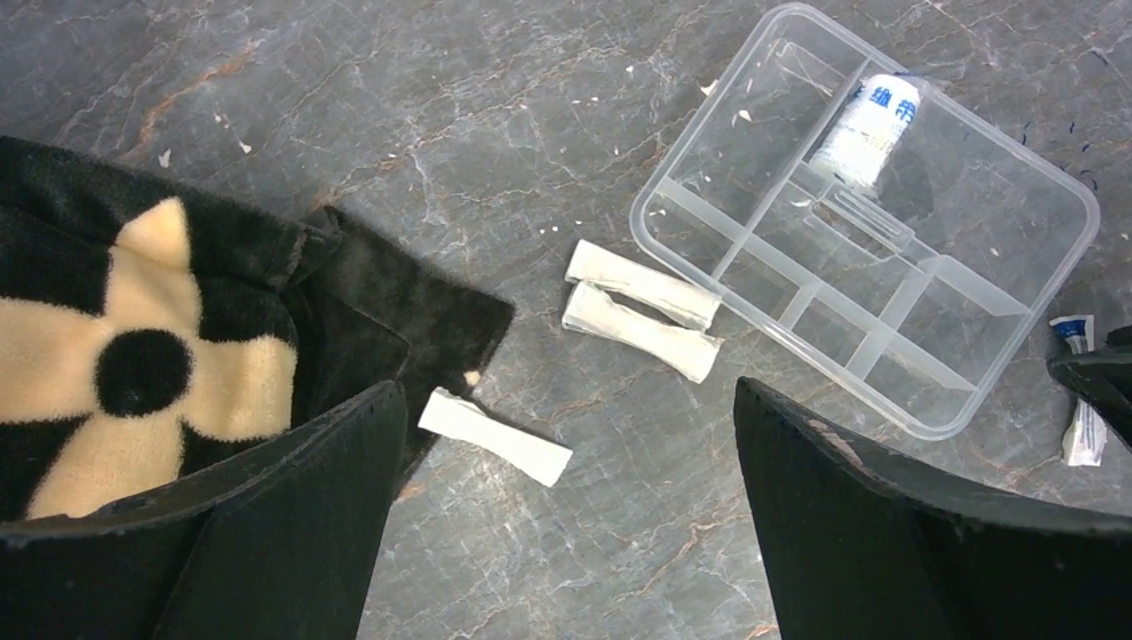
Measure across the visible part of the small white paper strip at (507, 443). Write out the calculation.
Actual size ≈ 8.2 cm
Edge pixels: (426, 405), (562, 470)
Apparent size = √((562 − 426)² + (470 − 405)²) = 151 px
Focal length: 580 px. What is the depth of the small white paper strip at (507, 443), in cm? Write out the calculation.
Depth = focal length × actual size ÷ apparent size = 580 × 8.2 ÷ 151 = 31.5 cm
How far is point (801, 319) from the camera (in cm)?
31.3
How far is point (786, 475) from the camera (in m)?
0.112
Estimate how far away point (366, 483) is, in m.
0.119
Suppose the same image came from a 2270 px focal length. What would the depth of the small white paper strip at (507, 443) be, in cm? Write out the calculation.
Depth = focal length × actual size ÷ apparent size = 2270 × 8.2 ÷ 151 = 123.3 cm
